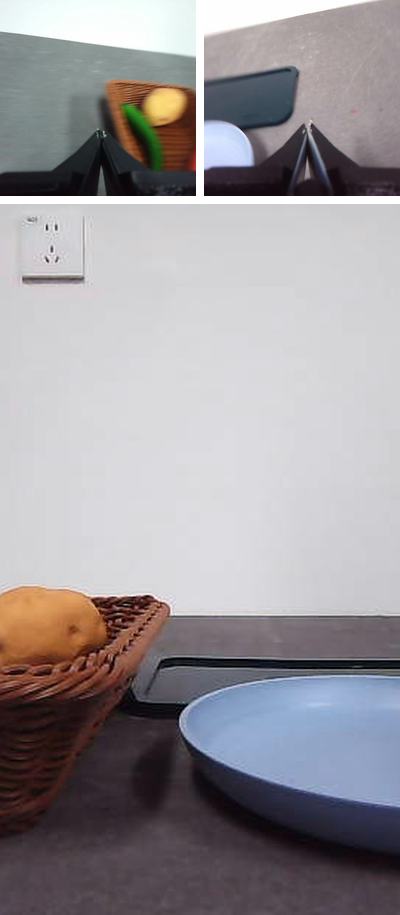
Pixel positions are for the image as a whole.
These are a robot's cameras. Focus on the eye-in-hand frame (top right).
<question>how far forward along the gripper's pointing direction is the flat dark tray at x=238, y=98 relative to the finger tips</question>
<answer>roughly 23.2 cm</answer>
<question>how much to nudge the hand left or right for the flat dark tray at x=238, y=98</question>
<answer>12.8 cm left</answer>
